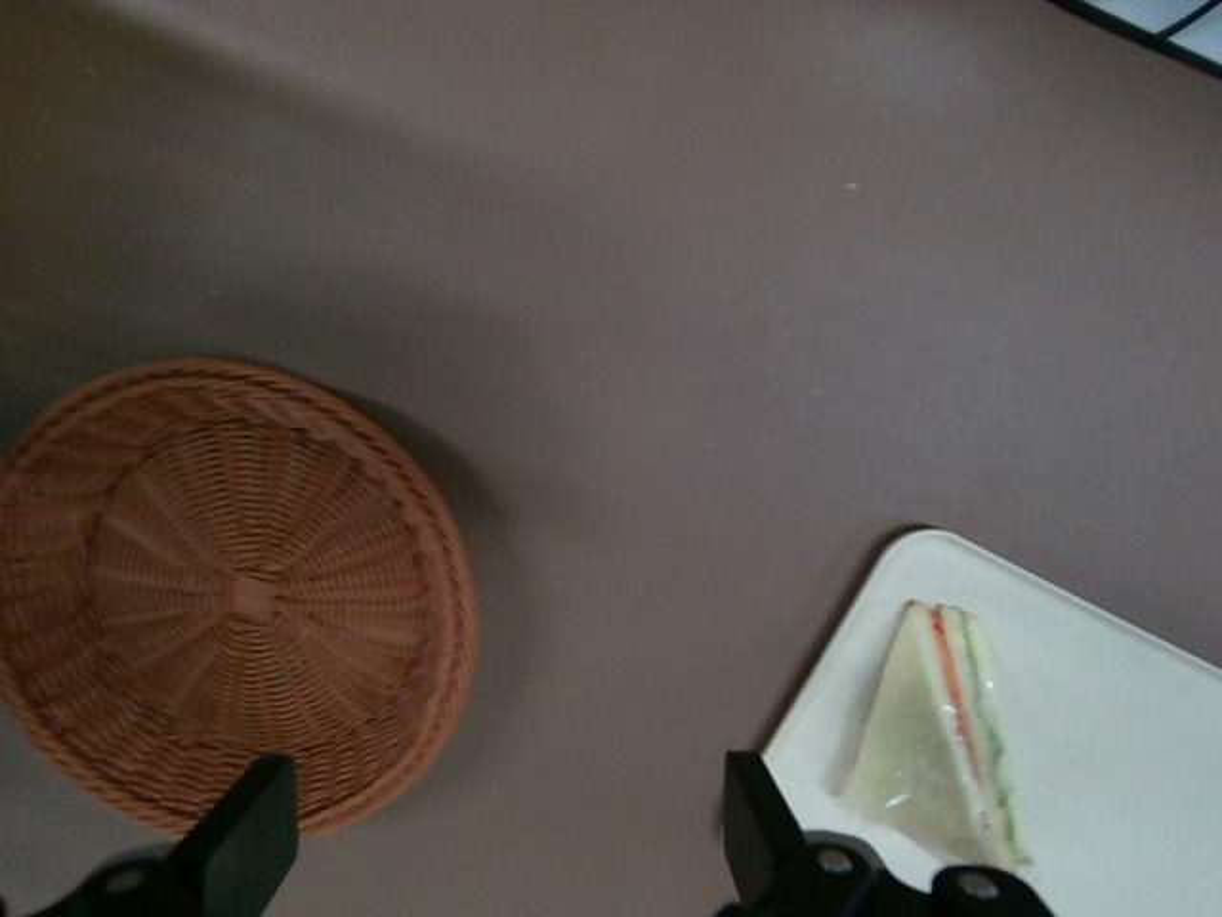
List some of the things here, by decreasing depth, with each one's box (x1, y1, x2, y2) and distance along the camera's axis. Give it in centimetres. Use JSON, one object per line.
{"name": "wrapped sandwich", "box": [844, 602, 1027, 869], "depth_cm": 48.6}
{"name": "white tray", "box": [764, 531, 1222, 917], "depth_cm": 48.1}
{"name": "brown wicker basket", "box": [0, 359, 477, 837], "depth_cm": 45.9}

